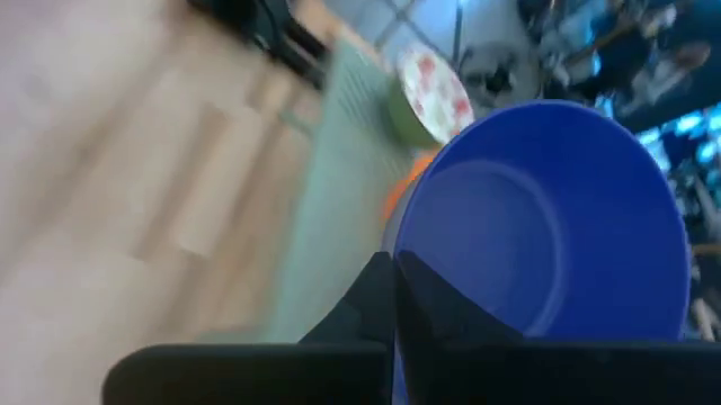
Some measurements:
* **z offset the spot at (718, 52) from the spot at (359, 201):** 2.443 metres
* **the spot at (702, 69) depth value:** 2.856 metres
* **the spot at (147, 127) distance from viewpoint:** 0.379 metres
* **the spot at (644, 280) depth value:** 0.144 metres
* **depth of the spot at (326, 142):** 0.324 metres
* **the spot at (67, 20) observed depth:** 0.360 metres
